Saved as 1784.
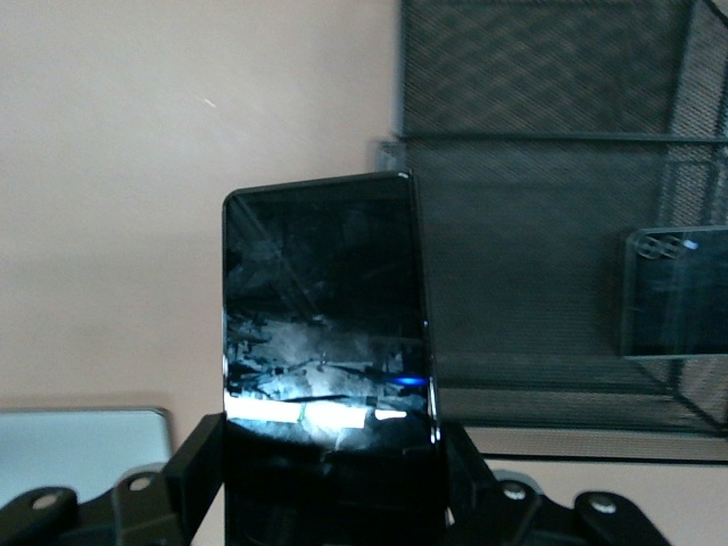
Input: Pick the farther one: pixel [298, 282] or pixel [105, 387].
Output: pixel [105, 387]
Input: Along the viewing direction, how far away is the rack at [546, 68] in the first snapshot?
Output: approx. 374 millimetres
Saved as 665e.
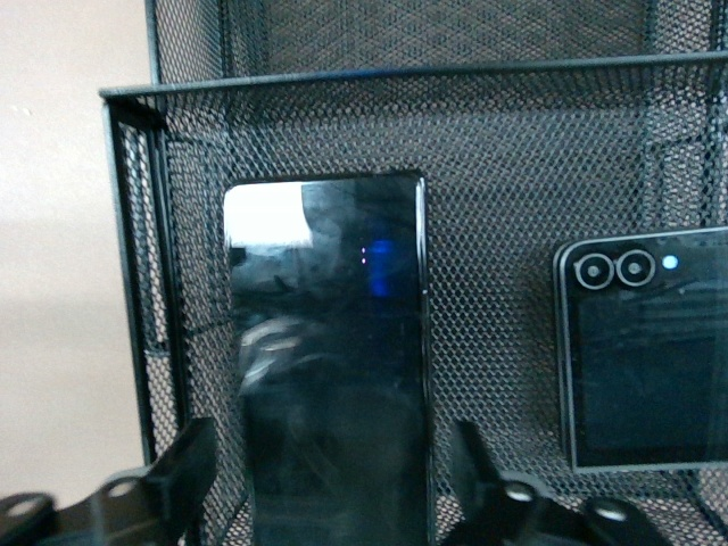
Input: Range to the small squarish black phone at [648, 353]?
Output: approx. 147 millimetres
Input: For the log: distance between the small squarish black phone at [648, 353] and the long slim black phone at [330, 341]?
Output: approx. 108 millimetres
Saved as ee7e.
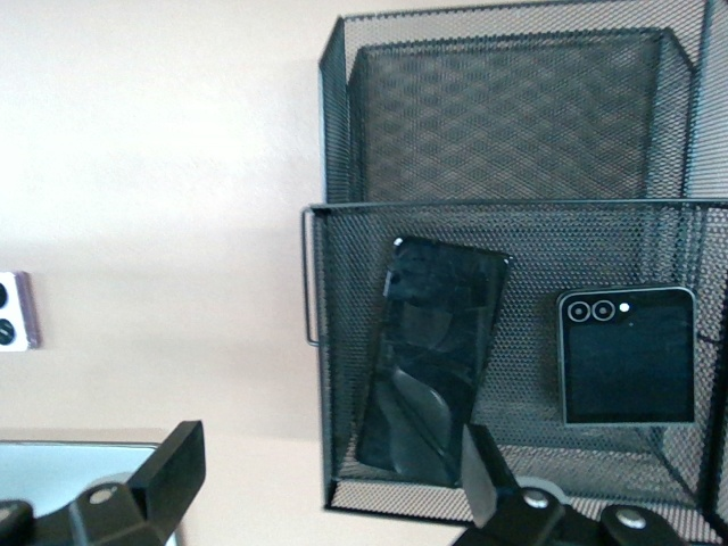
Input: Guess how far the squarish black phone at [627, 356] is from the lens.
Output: approx. 251 millimetres
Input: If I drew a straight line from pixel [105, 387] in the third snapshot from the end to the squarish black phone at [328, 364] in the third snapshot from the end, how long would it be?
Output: approx. 397 millimetres
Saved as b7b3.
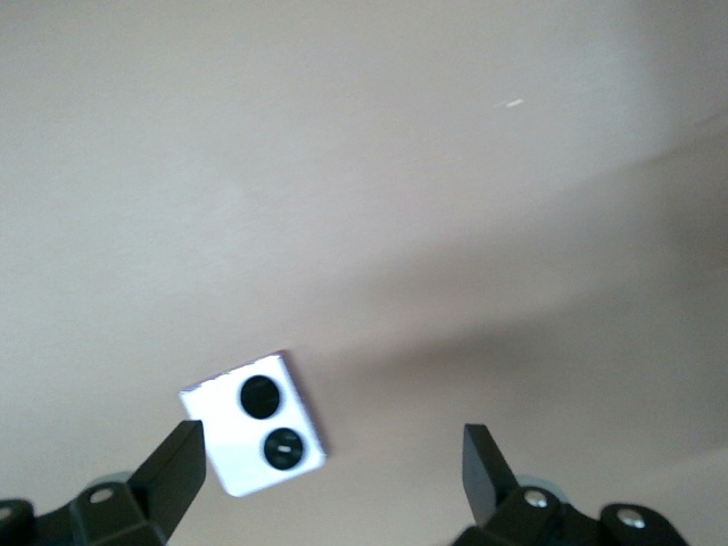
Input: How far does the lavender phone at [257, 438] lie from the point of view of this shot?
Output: approx. 306 millimetres
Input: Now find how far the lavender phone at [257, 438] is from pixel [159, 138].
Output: approx. 217 millimetres
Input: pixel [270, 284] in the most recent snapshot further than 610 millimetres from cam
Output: no
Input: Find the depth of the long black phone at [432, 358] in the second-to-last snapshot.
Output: approx. 279 millimetres
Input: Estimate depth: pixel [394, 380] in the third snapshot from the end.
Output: approx. 150 millimetres
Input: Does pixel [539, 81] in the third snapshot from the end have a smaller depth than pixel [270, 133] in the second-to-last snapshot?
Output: yes
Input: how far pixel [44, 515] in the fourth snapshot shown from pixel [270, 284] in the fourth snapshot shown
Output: approx. 207 millimetres
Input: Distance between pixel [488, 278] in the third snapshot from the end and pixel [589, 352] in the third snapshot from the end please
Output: approx. 139 millimetres
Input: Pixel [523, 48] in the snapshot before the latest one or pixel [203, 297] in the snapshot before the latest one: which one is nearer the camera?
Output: pixel [523, 48] in the snapshot before the latest one
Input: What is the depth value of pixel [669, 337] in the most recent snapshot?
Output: approx. 306 millimetres
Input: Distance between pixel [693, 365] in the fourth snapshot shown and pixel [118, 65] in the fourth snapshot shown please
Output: approx. 448 millimetres
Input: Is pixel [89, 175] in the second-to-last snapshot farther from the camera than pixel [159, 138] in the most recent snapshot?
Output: yes
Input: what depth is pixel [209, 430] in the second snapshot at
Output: approx. 145 millimetres
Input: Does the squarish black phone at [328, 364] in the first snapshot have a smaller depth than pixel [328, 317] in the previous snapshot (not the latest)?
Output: yes
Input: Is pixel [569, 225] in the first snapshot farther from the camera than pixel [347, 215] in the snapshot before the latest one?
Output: yes
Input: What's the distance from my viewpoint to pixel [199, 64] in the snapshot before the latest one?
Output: approx. 404 millimetres
